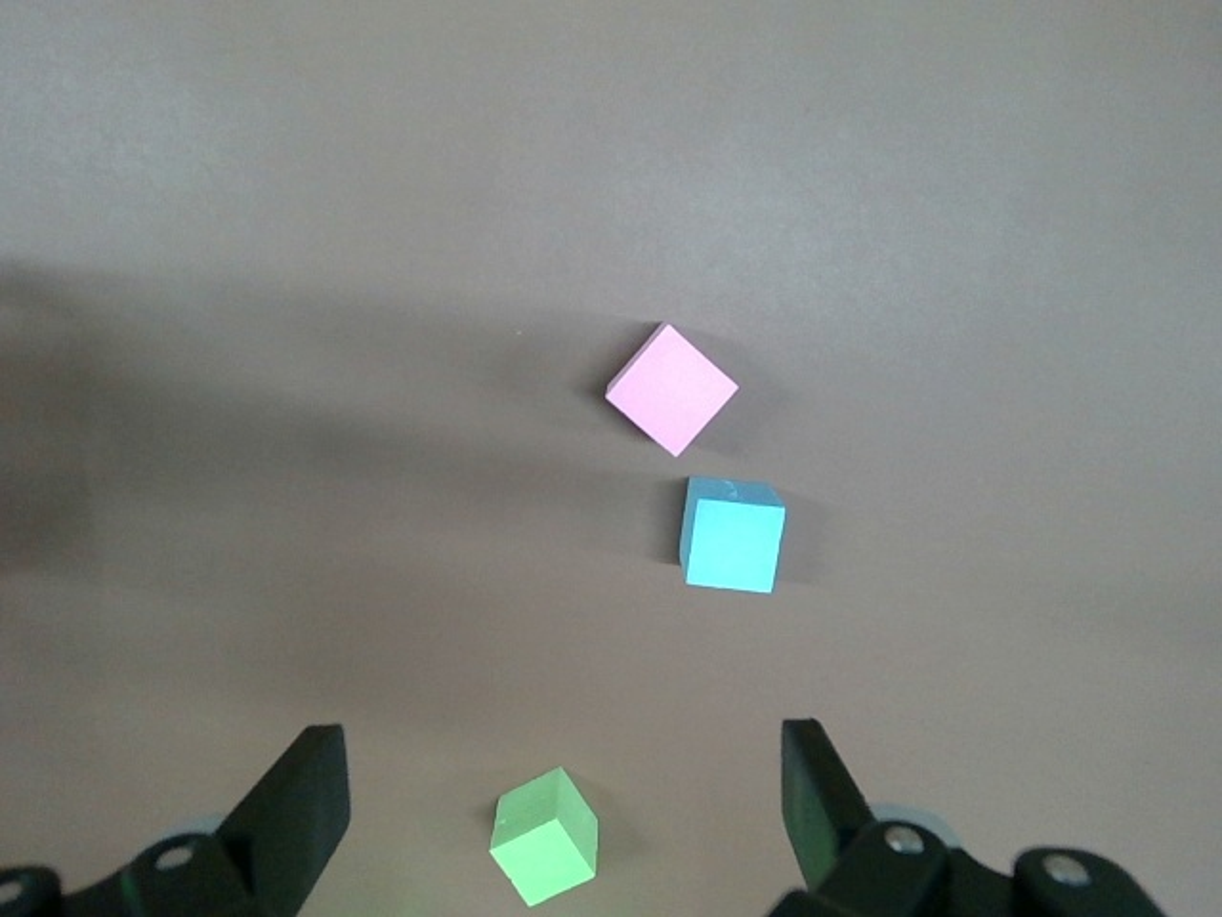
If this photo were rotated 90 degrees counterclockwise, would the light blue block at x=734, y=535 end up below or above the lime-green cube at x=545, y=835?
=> above
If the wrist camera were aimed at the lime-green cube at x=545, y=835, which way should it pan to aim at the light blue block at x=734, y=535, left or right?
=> right
